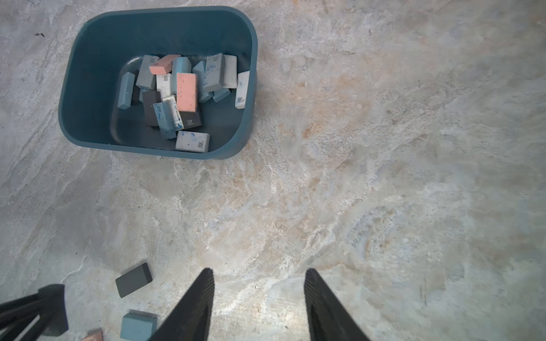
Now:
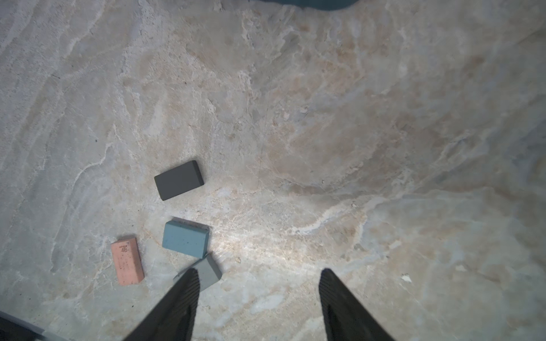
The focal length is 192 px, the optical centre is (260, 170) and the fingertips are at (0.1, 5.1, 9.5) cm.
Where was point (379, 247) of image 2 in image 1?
[279, 319]
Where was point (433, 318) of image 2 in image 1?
out of view
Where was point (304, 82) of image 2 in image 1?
[215, 201]
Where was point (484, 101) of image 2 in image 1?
[325, 205]
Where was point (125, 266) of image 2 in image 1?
out of view
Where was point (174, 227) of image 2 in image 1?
[129, 319]
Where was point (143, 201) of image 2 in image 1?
[108, 299]
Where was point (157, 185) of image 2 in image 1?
[117, 286]
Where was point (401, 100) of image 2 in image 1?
[276, 208]
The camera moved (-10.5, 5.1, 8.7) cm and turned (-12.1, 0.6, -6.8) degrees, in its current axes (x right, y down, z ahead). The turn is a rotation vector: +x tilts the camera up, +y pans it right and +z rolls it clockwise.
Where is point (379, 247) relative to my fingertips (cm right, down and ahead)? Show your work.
Match in image 1: (279, 319)
Lens distortion: small
Without the rotation = (279, 319) rotated by (12.1, -0.6, 6.8) degrees = (261, 263)
Parallax in x = 261 - 379 = -118 px
Pixels from centre = 261 - 260 = 1 px
Depth = (focal length · move right - pixels from centre · move ahead) / parallax = (192 · (-10.5) - 1 · 8.7) / (-118) = (-2016 - 8.7) / (-118) = -2024.7 / (-118) = 17.2 cm
Right of the camera ≈ 10.7 cm
Down from the camera ≈ 6.5 cm
Offset = (right, down, depth) - fingertips = (10.7, 6.5, 17.2) - (0.1, 5.1, 9.5) = (10.6, 1.4, 7.7) cm
Would the fingertips close on that exact spot? no
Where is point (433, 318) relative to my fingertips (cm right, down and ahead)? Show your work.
Match in image 1: out of view, so can't triangulate
Depth ≈ 16.9 cm
Right of the camera ≈ 15.3 cm
Down from the camera ≈ 12.2 cm
Offset = (right, down, depth) - fingertips = (15.3, 12.2, 16.9) - (0.1, 5.1, 9.5) = (15.2, 7.1, 7.4) cm
Would the fingertips close on that exact spot? no
